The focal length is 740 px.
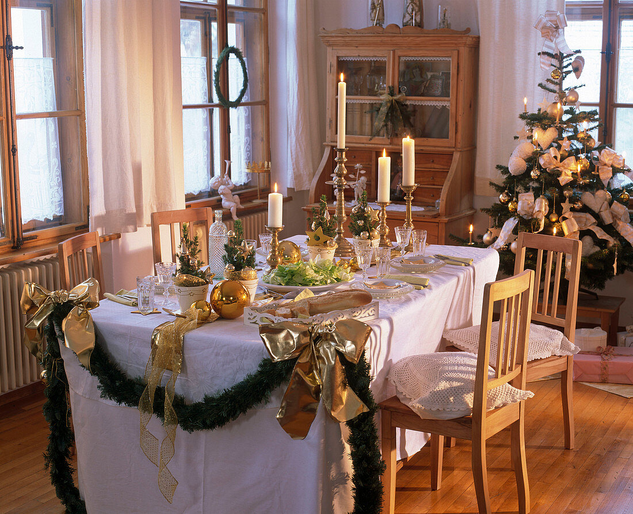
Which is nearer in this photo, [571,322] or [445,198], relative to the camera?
[571,322]

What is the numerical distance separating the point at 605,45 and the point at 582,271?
1.40 metres

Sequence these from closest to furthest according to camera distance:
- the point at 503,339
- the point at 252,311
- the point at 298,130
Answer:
the point at 252,311 → the point at 503,339 → the point at 298,130

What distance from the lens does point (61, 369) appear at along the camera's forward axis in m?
2.36

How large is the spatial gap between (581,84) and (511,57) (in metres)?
0.43

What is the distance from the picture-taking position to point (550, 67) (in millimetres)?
4160

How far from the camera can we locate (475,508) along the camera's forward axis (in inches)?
101

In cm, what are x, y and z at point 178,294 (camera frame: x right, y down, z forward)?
(-41, 11, 220)

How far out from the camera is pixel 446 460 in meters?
2.92

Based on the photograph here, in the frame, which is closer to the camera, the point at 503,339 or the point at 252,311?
the point at 252,311

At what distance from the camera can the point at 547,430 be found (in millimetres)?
3186

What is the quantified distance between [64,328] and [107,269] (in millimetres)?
1544

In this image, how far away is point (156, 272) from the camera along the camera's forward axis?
250 cm

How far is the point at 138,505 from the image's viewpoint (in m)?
2.24

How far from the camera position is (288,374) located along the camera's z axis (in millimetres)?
1953

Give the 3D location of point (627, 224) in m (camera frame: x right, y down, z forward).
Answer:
(1.61, -0.17, 3.84)

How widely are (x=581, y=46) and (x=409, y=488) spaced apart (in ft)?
9.77

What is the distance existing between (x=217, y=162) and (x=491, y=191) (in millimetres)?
1703

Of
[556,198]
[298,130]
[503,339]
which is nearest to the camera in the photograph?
[503,339]

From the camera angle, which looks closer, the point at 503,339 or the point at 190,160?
the point at 503,339

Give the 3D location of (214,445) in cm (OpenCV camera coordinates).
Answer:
(-29, 54, 211)

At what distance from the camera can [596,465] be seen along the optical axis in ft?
9.41

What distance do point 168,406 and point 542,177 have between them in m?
2.57
